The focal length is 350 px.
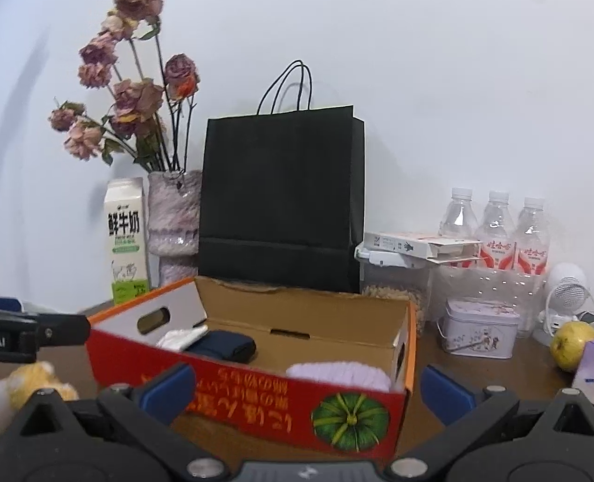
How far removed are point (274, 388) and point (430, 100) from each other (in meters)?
0.500

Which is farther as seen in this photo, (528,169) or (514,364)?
(528,169)

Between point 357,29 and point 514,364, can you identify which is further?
point 357,29

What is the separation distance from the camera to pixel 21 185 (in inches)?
36.81

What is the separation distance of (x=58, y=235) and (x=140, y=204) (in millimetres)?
540

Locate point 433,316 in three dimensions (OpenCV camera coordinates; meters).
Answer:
(0.212, 0.115, 0.499)

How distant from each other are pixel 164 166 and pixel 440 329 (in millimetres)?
532

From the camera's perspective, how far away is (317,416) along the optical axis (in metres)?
0.232

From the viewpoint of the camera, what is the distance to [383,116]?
544 millimetres

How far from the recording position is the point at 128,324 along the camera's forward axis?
372 mm

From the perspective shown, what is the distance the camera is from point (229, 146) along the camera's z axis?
528 mm

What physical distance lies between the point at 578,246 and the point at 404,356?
0.416m

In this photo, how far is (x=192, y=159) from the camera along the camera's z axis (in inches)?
26.51

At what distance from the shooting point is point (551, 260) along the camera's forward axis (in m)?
0.466

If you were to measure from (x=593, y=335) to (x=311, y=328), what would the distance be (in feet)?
1.275

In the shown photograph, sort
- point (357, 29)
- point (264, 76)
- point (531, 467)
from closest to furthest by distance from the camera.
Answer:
point (531, 467)
point (357, 29)
point (264, 76)

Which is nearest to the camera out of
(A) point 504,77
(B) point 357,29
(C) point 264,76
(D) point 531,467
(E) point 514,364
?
(D) point 531,467

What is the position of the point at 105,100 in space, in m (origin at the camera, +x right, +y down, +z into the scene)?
(-0.497, -0.380, 0.751)

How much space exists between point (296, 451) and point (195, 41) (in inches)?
30.08

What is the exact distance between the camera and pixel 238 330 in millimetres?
484

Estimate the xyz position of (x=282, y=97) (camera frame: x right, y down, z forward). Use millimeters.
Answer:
(-28, -265, 598)

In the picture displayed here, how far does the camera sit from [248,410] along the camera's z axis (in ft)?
0.824

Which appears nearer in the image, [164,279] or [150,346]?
[150,346]
